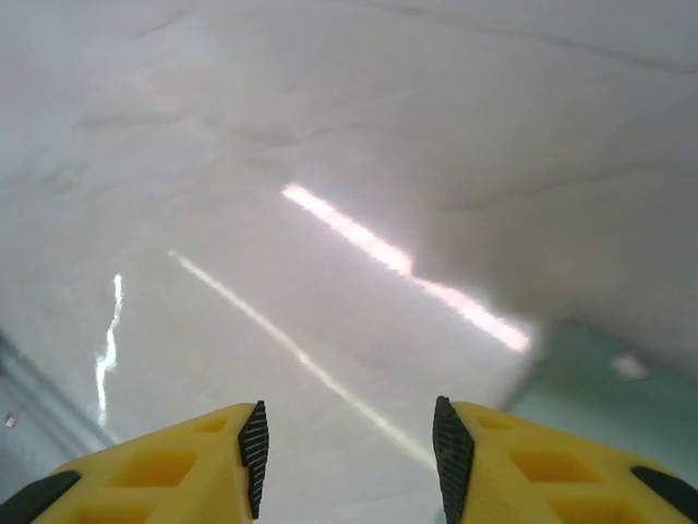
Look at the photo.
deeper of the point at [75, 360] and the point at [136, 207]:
the point at [75, 360]
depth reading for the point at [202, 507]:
2.2 inches
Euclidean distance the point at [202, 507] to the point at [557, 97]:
3.9 inches
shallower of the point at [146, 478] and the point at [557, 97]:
the point at [146, 478]
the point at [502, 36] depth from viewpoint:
3.6 inches
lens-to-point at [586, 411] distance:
4.4 inches
